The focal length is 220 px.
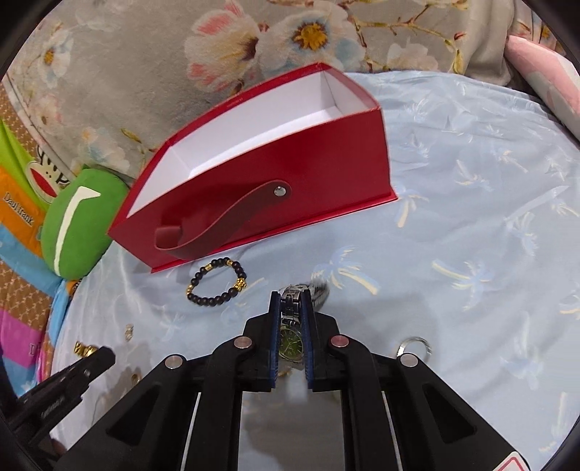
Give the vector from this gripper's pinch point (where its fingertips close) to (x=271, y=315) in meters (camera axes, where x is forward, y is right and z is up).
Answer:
(-0.034, -0.010, 0.005)

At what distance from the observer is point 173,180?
14.35 inches

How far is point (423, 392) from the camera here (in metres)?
0.050

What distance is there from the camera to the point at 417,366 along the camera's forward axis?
60 mm

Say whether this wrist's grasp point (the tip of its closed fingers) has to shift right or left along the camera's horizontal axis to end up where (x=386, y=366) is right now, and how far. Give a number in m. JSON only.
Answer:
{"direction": "right", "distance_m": 0.033}

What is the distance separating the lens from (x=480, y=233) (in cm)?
13.4

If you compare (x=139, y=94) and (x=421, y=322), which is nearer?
(x=421, y=322)

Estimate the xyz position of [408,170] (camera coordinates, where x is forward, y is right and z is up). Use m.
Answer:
(0.210, 0.126, 0.079)

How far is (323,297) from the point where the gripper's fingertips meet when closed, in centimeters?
3.7

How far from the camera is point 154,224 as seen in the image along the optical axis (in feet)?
0.674

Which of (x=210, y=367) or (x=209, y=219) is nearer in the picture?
(x=210, y=367)

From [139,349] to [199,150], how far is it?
0.359 meters

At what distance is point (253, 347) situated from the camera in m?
0.073

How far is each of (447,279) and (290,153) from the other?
144mm

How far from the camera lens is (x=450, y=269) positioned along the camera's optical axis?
13.1 cm

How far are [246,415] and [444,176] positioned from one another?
0.273m

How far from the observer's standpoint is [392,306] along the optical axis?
13.4 centimetres

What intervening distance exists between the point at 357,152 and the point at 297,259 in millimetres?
101

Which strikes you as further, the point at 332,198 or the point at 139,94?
the point at 139,94

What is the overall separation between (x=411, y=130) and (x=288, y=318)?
29.4 centimetres

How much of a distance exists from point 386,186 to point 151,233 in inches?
9.74

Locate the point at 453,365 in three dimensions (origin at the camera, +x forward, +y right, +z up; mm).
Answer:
(92, 95, -72)

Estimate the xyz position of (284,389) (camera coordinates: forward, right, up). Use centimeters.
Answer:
(12.4, -0.5, -9.5)

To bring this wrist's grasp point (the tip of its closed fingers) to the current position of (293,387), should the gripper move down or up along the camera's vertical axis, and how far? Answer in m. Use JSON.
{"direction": "down", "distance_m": 0.056}

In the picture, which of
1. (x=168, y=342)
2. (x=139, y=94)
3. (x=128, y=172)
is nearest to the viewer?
(x=168, y=342)

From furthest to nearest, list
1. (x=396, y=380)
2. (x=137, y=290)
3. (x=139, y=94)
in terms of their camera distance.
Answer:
(x=139, y=94)
(x=137, y=290)
(x=396, y=380)

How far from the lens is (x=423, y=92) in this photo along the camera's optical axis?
26.0 cm
